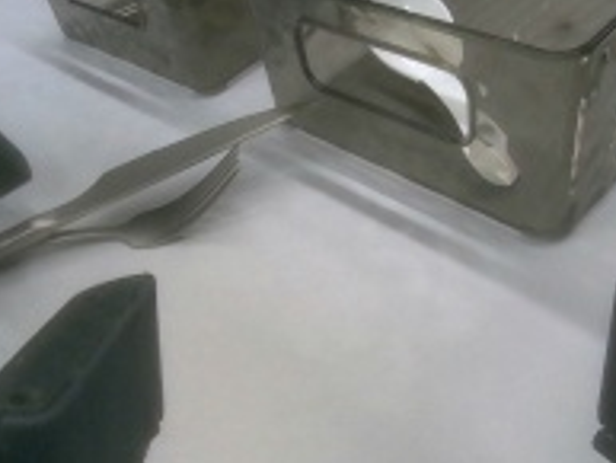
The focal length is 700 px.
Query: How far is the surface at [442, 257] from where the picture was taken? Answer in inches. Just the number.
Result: 9.9
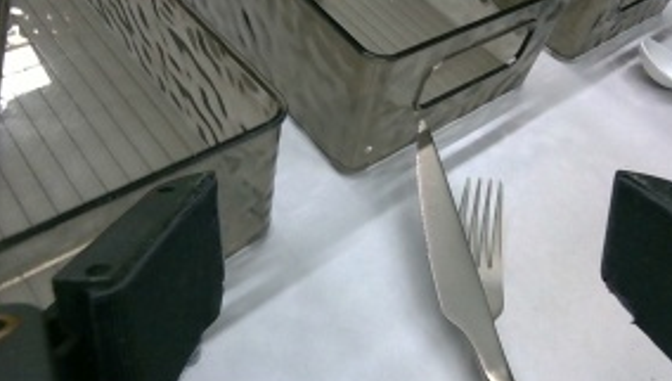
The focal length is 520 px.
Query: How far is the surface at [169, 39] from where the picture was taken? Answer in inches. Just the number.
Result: 8.9
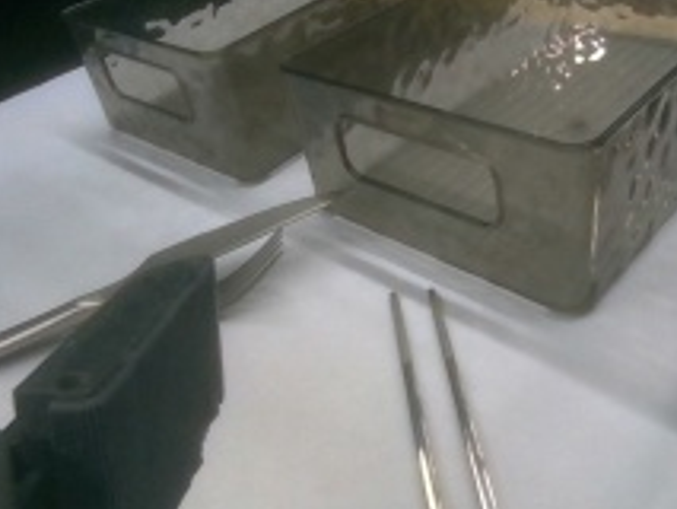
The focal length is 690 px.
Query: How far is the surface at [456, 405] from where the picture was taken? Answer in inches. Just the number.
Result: 9.3
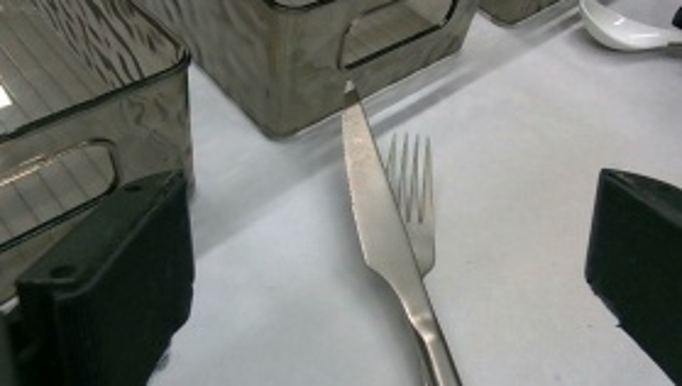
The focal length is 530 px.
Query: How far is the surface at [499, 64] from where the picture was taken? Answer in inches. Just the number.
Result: 12.8
